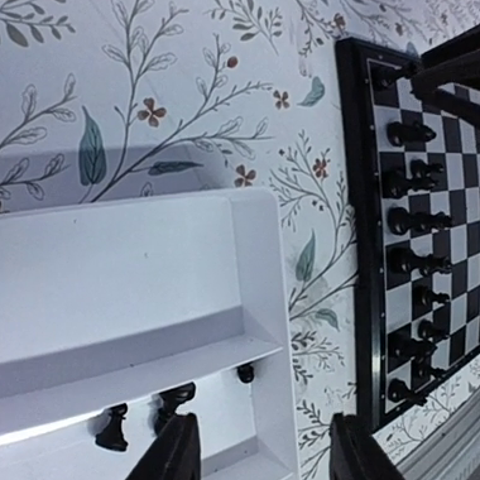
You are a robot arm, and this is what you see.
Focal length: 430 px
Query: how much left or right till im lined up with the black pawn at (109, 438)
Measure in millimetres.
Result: It comes to 71 millimetres to the left.
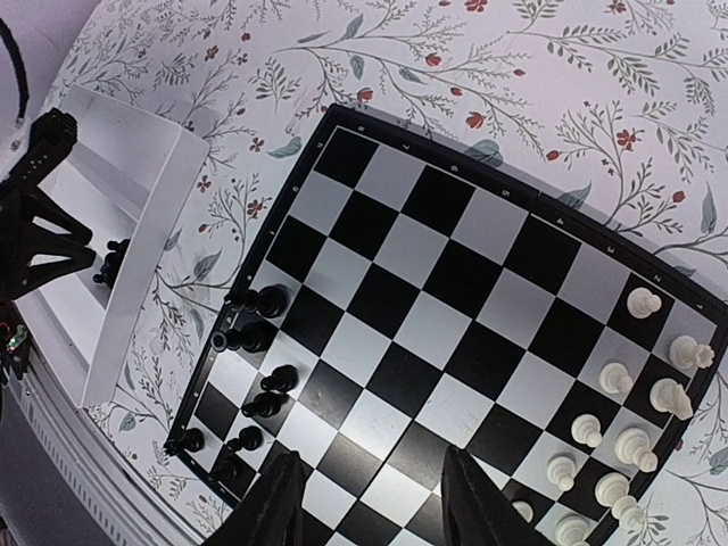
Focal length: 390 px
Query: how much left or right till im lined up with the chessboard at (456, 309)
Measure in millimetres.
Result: It comes to 46 millimetres to the right.
